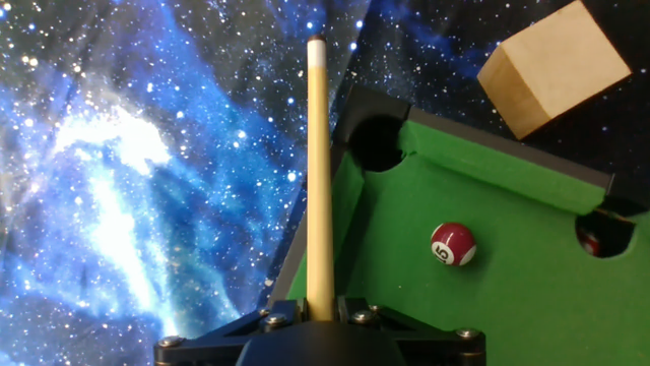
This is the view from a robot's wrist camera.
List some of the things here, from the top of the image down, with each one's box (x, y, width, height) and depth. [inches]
- wooden block: [477, 1, 154, 138], 11.1 in
- green mini pool table: [271, 86, 379, 280], 11.2 in
- red billiard ball: [431, 223, 45, 43], 10.0 in
- red billiard ball: [578, 230, 22, 27], 11.5 in

